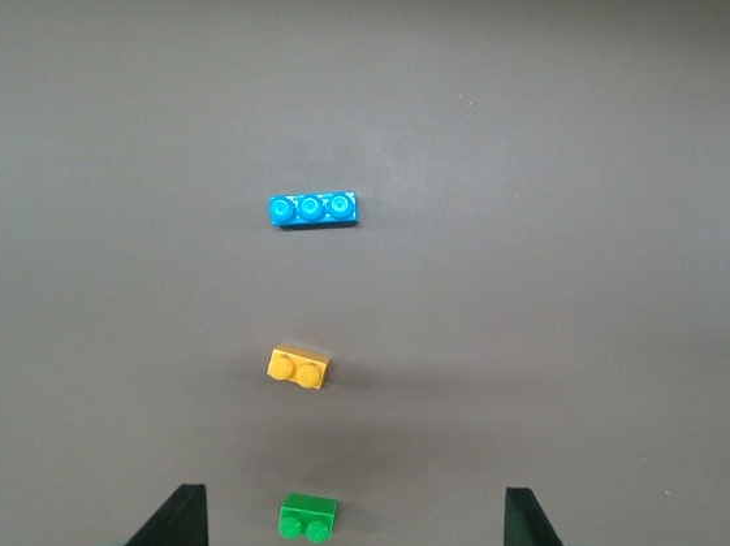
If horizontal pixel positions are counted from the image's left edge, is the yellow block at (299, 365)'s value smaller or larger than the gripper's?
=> Smaller.
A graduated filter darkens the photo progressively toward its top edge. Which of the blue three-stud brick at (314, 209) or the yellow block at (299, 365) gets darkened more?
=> The blue three-stud brick.
